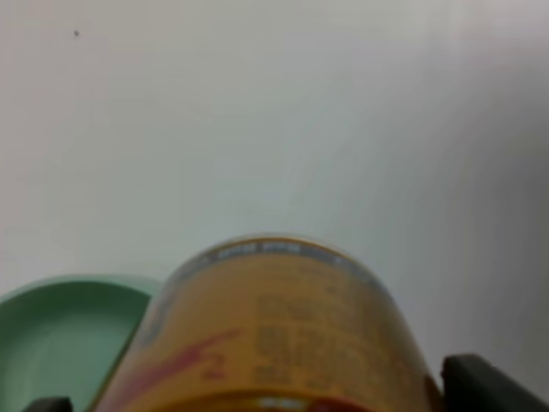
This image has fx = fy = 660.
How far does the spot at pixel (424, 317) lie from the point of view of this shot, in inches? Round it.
11 in
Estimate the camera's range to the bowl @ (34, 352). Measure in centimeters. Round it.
28 cm
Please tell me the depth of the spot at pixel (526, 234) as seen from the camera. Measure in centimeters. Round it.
27 cm
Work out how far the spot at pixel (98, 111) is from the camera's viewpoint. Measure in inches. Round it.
11 in
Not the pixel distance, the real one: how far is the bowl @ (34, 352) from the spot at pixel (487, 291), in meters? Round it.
0.19 m
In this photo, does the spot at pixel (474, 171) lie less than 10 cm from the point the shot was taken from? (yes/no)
no
